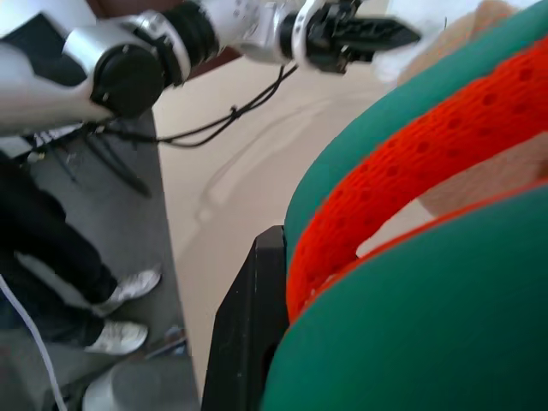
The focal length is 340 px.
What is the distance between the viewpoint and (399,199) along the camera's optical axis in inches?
2.53

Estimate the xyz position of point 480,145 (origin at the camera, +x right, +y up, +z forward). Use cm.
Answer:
(3.8, 1.1, 6.1)

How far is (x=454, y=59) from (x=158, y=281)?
1193 millimetres

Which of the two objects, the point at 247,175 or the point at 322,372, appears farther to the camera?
the point at 247,175

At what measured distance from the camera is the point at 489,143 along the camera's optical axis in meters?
0.061

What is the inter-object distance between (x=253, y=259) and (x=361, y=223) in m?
0.024

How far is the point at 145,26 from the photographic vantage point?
284 millimetres

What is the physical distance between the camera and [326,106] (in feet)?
1.430

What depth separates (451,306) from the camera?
1.86 inches

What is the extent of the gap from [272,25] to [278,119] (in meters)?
0.138

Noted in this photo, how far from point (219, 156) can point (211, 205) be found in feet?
0.275

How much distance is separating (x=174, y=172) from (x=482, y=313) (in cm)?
42.8

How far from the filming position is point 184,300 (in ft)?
0.999

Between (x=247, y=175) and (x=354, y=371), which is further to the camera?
(x=247, y=175)

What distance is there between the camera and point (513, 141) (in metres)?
0.061

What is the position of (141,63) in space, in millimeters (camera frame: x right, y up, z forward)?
(-102, 113, 267)

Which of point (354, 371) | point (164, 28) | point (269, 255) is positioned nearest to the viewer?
point (354, 371)

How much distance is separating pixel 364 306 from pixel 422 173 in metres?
0.027

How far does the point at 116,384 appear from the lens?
1.224 feet

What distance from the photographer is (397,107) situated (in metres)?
0.064

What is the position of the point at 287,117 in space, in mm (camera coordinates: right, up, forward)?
(23, 116, 446)

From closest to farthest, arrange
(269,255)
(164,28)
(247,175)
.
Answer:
(269,255)
(164,28)
(247,175)
